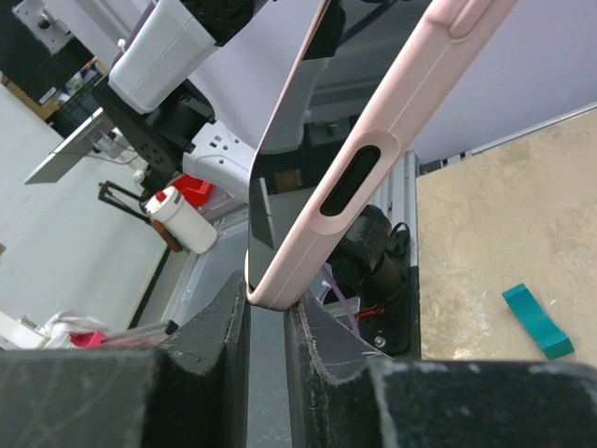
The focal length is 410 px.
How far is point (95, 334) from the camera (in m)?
0.972
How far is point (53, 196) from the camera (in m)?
2.576
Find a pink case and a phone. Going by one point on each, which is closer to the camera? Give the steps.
Pink case: at (458, 23), depth ≈ 6.3 cm
Phone: at (318, 196), depth ≈ 8.7 cm
Depths: 6.3 < 8.7
Closer to the camera: pink case
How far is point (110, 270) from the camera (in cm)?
277.3
